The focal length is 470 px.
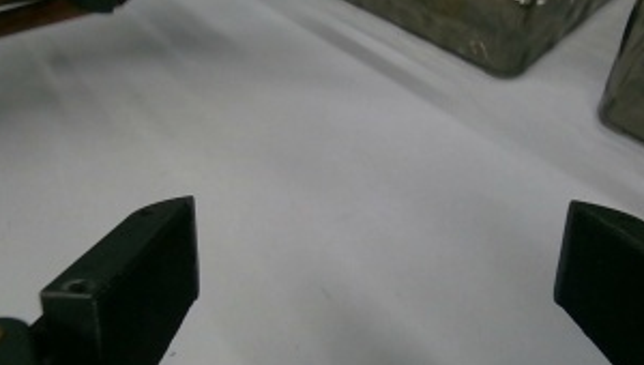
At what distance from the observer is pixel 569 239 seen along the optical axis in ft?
0.29

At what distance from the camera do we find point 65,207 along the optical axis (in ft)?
0.72

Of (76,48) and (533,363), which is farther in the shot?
(76,48)

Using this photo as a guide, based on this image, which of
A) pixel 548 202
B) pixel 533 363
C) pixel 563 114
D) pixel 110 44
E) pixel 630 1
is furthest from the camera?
pixel 110 44

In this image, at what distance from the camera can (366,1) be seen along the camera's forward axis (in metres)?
0.26

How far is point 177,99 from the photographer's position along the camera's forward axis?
0.827 ft

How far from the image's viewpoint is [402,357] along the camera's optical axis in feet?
0.48

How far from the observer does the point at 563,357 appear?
5.46 inches

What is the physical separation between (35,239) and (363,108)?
0.16 metres

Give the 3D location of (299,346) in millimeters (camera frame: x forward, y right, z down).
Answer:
(157, -8, 55)

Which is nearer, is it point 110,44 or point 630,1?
point 630,1

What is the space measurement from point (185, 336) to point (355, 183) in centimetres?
8.7

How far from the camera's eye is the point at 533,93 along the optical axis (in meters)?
0.20

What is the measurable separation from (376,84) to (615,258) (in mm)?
163

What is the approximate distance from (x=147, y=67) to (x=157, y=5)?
0.226 ft

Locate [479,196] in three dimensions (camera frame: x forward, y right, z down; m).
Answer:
(0.179, 0.061, 0.005)

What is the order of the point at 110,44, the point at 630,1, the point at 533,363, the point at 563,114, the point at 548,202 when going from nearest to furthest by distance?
the point at 533,363, the point at 548,202, the point at 563,114, the point at 630,1, the point at 110,44

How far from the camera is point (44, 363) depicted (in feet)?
0.21

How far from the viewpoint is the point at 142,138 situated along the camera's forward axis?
0.782ft

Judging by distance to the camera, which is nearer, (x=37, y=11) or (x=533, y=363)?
(x=533, y=363)

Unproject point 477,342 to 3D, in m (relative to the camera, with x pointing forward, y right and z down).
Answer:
(0.146, 0.049, 0.051)

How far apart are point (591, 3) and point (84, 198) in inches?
10.06
